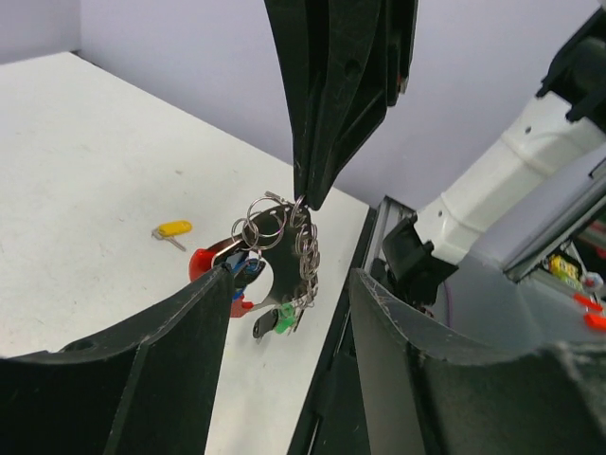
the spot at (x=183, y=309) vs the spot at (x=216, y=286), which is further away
spot at (x=216, y=286)

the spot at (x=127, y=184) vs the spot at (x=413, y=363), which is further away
spot at (x=127, y=184)

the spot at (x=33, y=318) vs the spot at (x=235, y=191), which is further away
spot at (x=235, y=191)

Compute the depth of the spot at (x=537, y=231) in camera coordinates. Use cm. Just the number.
69.6

